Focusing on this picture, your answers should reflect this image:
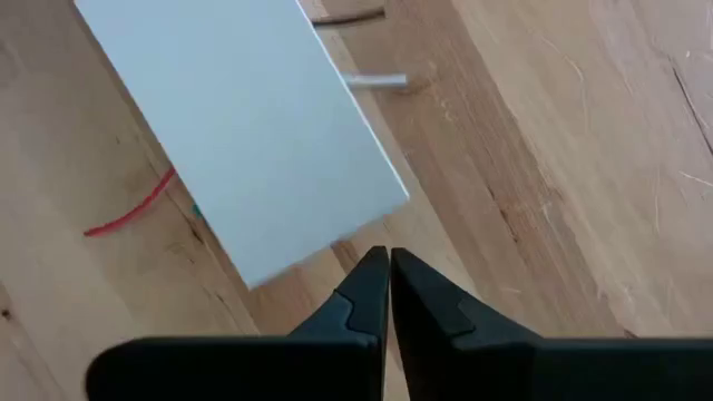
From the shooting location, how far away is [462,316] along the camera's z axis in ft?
0.208

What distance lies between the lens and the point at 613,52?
5.50 inches

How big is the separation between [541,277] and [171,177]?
0.519ft

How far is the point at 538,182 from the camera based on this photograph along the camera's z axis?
14.4 centimetres

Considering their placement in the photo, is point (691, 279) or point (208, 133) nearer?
point (208, 133)

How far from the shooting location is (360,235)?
14.8 cm

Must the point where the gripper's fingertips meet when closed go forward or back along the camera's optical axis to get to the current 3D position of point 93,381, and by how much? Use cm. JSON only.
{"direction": "back", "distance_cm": 7.5}

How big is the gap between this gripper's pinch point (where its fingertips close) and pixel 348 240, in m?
0.041

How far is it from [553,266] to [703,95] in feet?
0.290

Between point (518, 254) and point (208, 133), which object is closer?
point (208, 133)

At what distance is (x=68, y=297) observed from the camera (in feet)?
0.499

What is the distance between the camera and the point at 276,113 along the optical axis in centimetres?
10.0

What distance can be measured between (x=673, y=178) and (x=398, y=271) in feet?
0.434

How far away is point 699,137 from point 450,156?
99 millimetres

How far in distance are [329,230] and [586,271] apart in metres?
0.113

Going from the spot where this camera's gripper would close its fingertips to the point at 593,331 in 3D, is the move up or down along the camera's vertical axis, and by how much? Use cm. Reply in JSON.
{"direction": "down", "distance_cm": 3.6}

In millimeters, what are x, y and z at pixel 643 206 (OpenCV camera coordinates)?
(116, 2, 144)

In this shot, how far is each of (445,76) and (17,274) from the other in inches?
7.74

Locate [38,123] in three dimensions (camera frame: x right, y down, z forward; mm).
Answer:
(-130, -32, 146)

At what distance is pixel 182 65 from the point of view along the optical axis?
0.099m

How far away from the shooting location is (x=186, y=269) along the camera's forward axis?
0.150 m

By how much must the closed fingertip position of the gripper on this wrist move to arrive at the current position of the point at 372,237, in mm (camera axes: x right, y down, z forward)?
(-4, -4, 39)

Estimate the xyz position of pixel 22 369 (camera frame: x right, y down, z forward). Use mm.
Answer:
(-144, 73, 155)

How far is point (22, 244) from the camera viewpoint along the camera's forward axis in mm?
151
